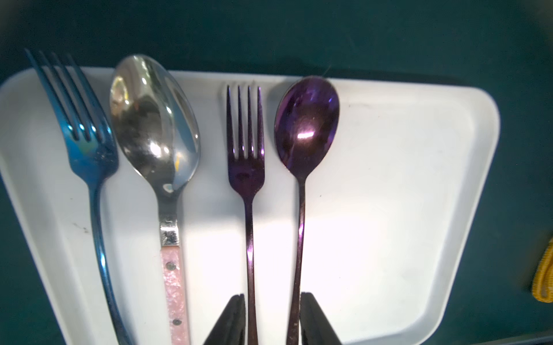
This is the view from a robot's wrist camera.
Suppose a light puff of air blows the purple fork at (x=246, y=168) slightly toward the camera's right. Do the purple fork at (x=246, y=168) and the silver spoon at (x=154, y=124) end up closer together or further apart?
(1) further apart
(2) closer together
(1) further apart

Which way should the silver spoon at (x=154, y=124) slide to reach the nearer side edge of the photo, left or right?
(1) right
(2) left
(2) left

